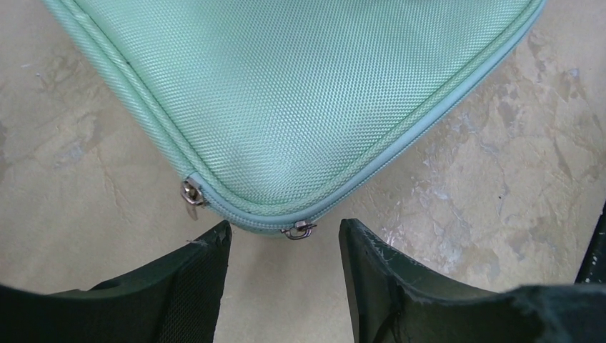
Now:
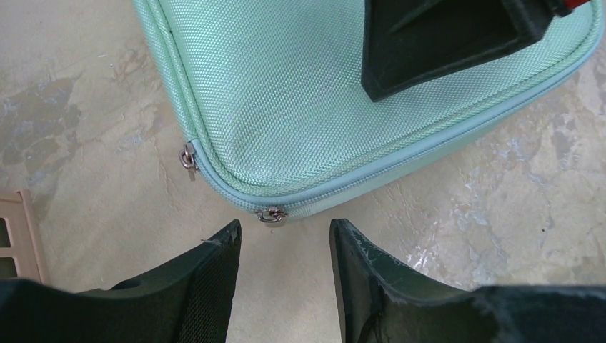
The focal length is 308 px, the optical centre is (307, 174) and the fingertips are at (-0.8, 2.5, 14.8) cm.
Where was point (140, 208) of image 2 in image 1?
[87, 225]
